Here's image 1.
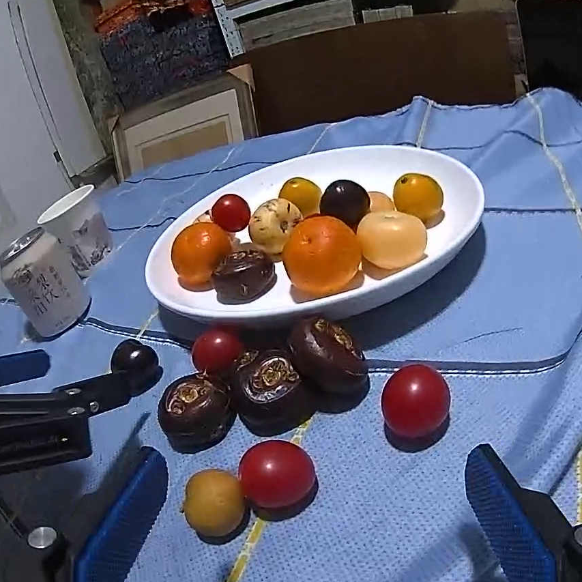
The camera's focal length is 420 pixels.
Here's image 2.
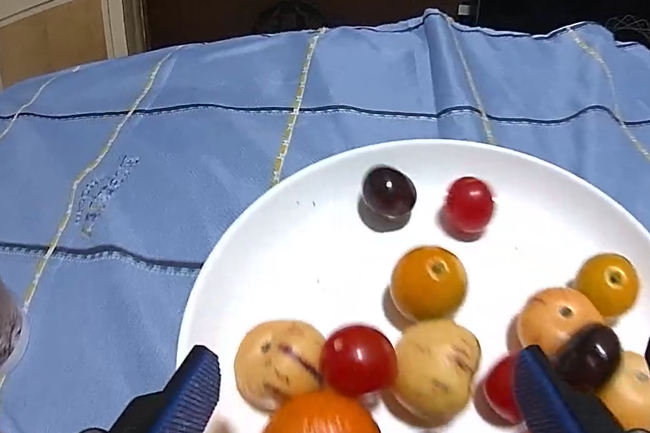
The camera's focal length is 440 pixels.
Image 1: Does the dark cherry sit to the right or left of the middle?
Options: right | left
left
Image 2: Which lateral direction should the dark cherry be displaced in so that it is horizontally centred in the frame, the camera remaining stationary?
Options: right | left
left
